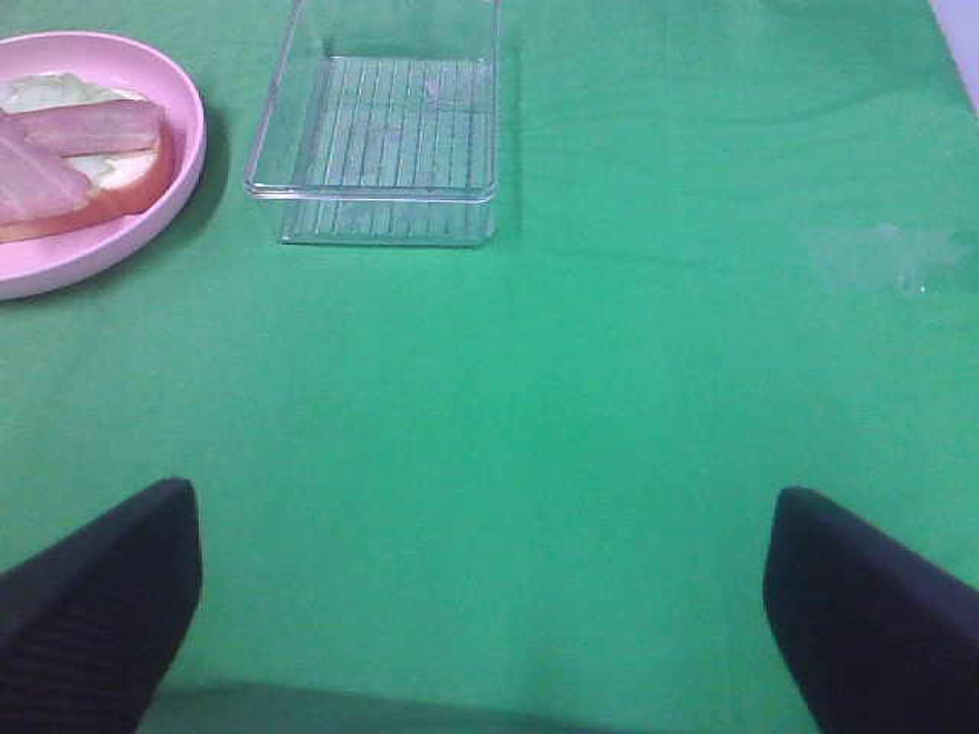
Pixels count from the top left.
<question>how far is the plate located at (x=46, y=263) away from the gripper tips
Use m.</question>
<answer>0.38 m away.</answer>
